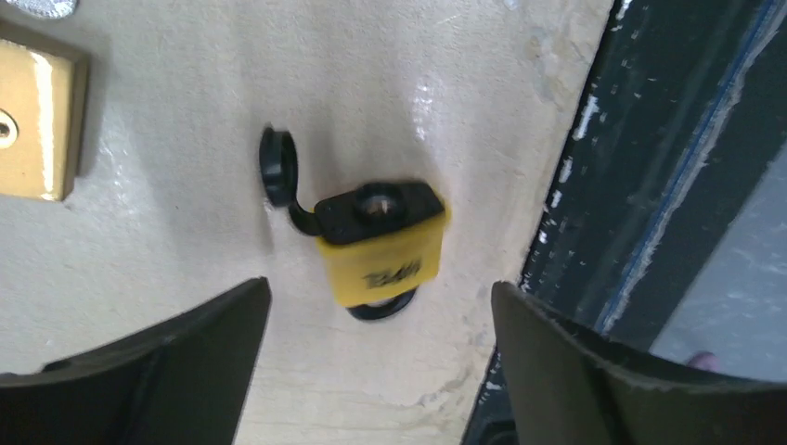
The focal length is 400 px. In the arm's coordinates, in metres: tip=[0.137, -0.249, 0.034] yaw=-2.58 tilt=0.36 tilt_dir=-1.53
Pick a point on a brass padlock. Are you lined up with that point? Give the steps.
Brass padlock: pixel (42, 65)
Where the gripper would land: (376, 284)
Offset right in the picture ~ -0.085 m
Offset up in the picture ~ 0.079 m
Picture right, in the arm's axes = (cos(yaw), sin(yaw)) = (cos(-2.58), sin(-2.58)) = (-0.846, -0.533)
Picture up, in the arm's axes = (-sin(yaw), cos(yaw)) = (0.533, -0.846)
Move = offset right * picture right + offset up * picture up = -0.085 * (-0.846, -0.533) + 0.079 * (0.533, -0.846) = (0.114, -0.022) m
Goal = tip + move = (0.137, -0.249) + (0.114, -0.022) = (0.251, -0.271) m
Distance to move = sqrt(0.114**2 + (-0.022)**2) = 0.116 m
Lined up (within 0.02 m)? 0.116 >= 0.02, so no
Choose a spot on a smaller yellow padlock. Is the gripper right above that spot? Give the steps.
Smaller yellow padlock: pixel (375, 224)
Where the gripper would land: (376, 284)
Offset right in the picture ~ 0.000 m
Offset up in the picture ~ 0.023 m
Picture right, in the arm's axes = (cos(yaw), sin(yaw)) = (cos(-2.58), sin(-2.58)) = (-0.846, -0.533)
Picture up, in the arm's axes = (-sin(yaw), cos(yaw)) = (0.533, -0.846)
Move = offset right * picture right + offset up * picture up = 0.000 * (-0.846, -0.533) + 0.023 * (0.533, -0.846) = (0.012, -0.019) m
Goal = tip + move = (0.137, -0.249) + (0.012, -0.019) = (0.149, -0.268) m
Distance to move = sqrt(0.012**2 + (-0.019)**2) = 0.022 m
Lined up (within 0.02 m)? 0.022 >= 0.02, so no
